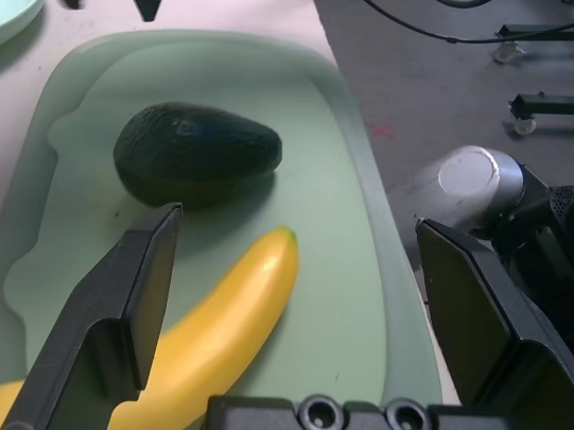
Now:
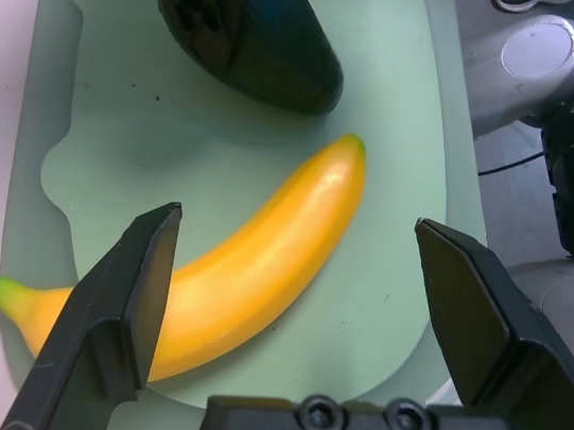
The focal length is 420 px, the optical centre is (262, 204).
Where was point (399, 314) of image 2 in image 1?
[351, 396]
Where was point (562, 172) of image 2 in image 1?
[517, 272]
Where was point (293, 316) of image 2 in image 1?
hidden
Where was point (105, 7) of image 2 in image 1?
[79, 150]
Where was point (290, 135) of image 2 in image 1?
[234, 236]
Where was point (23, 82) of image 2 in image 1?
[1, 209]
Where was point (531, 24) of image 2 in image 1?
[456, 153]
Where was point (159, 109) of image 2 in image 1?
[118, 223]
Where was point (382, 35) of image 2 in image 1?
[310, 155]
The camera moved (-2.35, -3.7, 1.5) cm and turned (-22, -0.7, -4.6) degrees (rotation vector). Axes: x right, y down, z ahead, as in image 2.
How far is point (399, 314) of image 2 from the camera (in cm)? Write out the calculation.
Same point in image 1: (351, 396)
Lens distortion: small
Without the rotation = (351, 396) rotated by (22, 0.7, 4.6) degrees = (340, 229)
Shift in y = 229 - 314 = -85 px
Pixels from centre = 229 - 204 = 25 px
Depth = (focal length × move down - pixels from centre × move ahead) / shift = (420 × (-3.7) - 25 × 1.5) / (-85) = (-1554 - 37.5) / (-85) = -1591.5 / (-85) = 18.7 cm
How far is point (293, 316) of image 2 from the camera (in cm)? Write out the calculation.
Same point in image 1: hidden, so can't triangulate
Depth by eye ≈ 18.4 cm
